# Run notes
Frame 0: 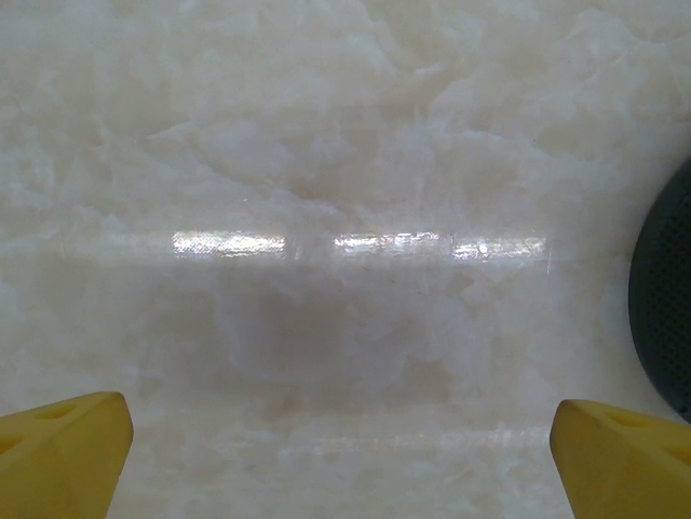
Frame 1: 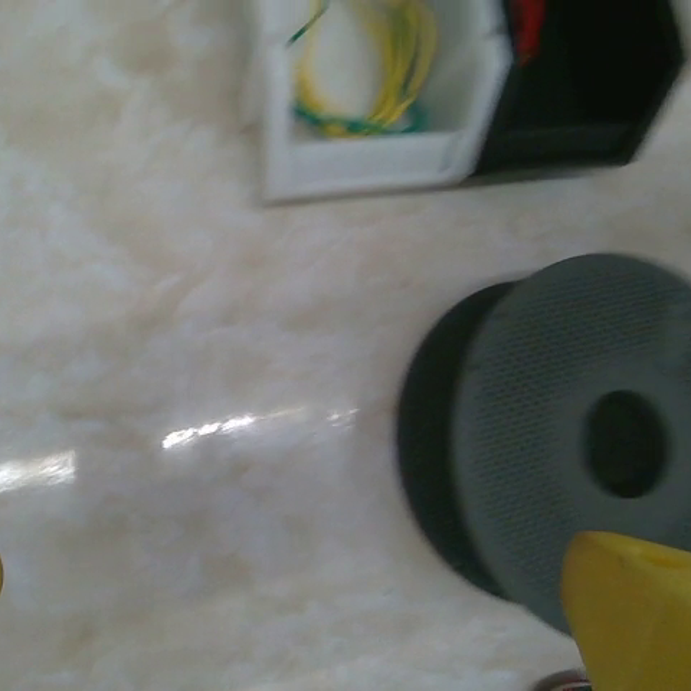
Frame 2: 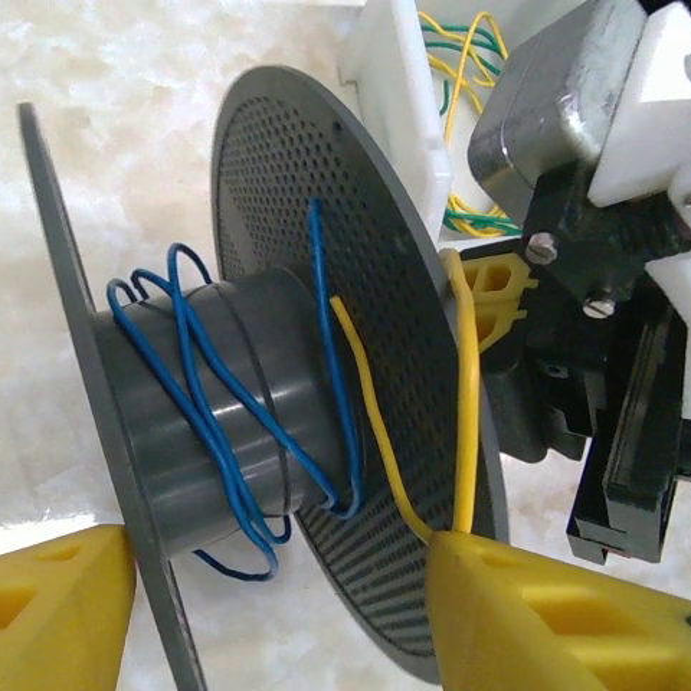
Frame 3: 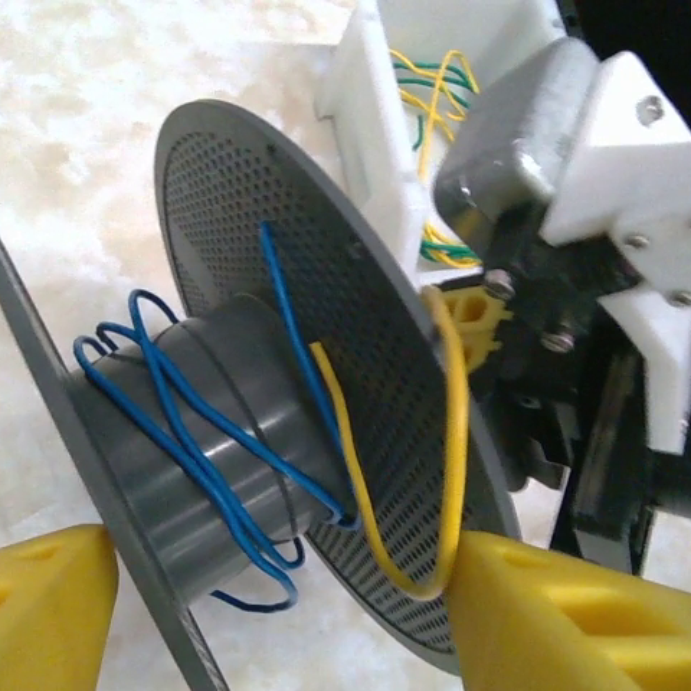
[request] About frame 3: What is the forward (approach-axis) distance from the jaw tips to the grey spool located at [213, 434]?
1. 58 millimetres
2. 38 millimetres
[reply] 2
